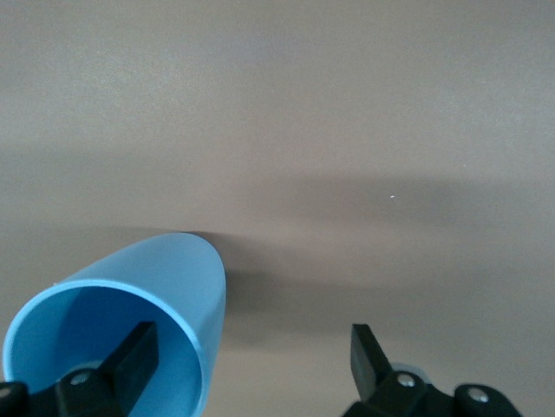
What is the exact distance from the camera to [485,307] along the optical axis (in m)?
0.234

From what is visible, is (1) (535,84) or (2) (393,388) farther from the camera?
(1) (535,84)

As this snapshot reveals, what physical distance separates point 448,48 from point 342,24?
0.212 ft

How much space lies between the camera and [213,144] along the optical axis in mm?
212

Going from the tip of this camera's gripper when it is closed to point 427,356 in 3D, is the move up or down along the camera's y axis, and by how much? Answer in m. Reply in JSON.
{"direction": "down", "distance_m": 0.047}

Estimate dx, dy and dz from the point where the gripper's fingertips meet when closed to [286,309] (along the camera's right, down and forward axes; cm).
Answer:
(1.6, 1.1, 7.3)

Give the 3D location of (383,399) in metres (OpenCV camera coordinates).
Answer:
(0.030, 0.054, 0.095)

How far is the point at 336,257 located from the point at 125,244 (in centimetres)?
14.4

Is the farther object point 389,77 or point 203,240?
point 203,240

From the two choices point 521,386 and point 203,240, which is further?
point 521,386

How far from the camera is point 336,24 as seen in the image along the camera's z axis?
0.196 metres

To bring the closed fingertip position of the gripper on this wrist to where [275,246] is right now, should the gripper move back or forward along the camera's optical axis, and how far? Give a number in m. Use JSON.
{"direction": "forward", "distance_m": 0.062}

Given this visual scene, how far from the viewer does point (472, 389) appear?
97 mm

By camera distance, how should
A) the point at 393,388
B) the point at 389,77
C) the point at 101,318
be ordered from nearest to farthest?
the point at 393,388
the point at 101,318
the point at 389,77

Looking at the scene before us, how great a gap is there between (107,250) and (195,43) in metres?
0.147

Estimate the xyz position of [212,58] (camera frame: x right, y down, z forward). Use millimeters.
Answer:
(-40, -91, 201)

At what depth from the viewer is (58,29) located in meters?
0.198

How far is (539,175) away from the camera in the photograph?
21.3cm

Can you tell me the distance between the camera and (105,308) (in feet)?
0.612

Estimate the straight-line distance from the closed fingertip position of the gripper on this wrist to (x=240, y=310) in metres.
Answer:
0.076

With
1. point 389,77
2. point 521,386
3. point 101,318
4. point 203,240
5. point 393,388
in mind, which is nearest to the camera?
point 393,388

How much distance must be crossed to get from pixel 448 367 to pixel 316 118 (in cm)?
20.4

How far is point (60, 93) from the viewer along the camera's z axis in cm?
20.6

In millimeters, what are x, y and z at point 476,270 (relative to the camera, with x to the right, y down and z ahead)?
(135, 42, 228)

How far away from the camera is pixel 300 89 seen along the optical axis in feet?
0.669

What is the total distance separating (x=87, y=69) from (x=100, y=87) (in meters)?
0.012

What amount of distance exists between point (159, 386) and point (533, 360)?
10.15 inches
